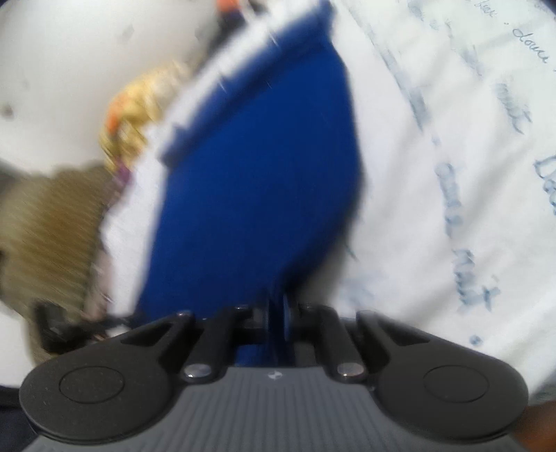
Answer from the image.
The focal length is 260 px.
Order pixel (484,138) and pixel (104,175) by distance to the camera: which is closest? Pixel (484,138).
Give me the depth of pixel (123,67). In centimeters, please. 175.1 cm.
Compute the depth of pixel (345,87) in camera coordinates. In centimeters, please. 22.1 cm.
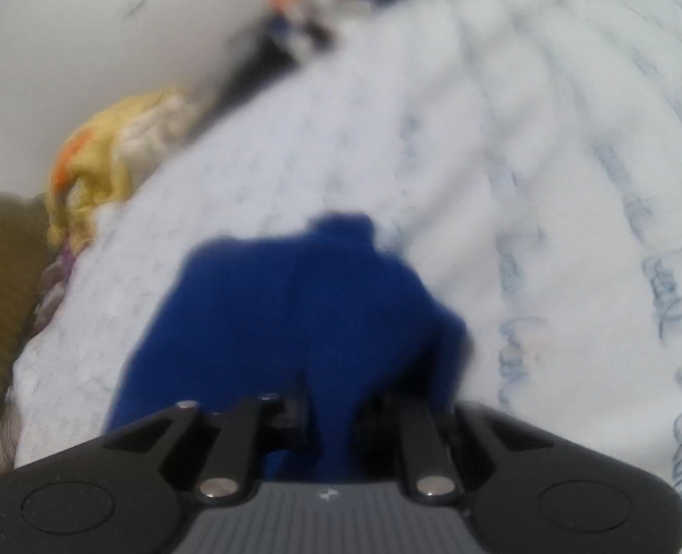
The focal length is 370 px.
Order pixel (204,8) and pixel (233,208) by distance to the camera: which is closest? Pixel (233,208).
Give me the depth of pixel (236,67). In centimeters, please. 90.9 cm.
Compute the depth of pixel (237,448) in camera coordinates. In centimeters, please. 6.8 cm.
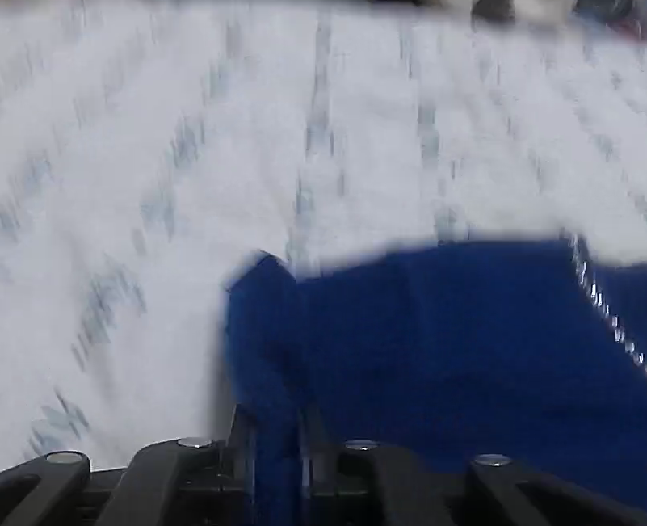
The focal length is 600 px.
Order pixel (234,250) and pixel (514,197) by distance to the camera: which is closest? Pixel (234,250).
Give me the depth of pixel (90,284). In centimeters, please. 22.0 cm.
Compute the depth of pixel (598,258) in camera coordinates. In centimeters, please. 27.4 cm.
